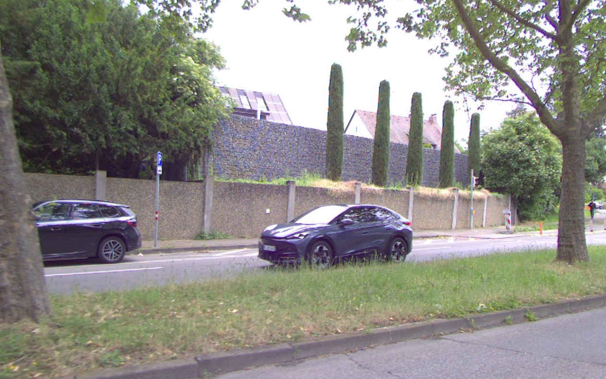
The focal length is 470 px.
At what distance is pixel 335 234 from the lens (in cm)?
1165

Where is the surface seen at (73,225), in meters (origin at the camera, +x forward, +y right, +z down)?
(11.44, -5.66, 0.85)

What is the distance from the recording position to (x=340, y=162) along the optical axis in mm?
26765

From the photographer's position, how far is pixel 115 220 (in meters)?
12.3

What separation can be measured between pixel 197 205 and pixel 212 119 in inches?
180

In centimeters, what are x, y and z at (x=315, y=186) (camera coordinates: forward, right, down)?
(2133, 55, -15)

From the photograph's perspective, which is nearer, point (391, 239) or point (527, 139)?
point (391, 239)

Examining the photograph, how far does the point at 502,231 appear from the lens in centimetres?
2639

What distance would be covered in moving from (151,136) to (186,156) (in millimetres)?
1511

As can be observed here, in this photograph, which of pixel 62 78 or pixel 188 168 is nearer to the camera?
pixel 62 78

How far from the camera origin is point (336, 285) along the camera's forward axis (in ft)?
24.4

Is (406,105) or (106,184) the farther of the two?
(406,105)

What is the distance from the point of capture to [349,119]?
2498 inches

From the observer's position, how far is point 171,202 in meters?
17.1

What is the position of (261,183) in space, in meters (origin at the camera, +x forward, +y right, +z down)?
(19.52, -1.72, -0.23)

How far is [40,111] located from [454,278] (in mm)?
12746

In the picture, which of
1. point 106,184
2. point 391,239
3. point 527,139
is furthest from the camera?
point 527,139

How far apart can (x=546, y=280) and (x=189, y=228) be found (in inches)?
492

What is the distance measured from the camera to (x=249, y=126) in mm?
22591

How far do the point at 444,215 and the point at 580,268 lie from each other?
18923 millimetres

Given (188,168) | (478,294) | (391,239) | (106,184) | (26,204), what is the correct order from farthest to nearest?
(188,168) → (106,184) → (391,239) → (478,294) → (26,204)

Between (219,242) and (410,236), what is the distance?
6574 millimetres

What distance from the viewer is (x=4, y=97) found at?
443cm
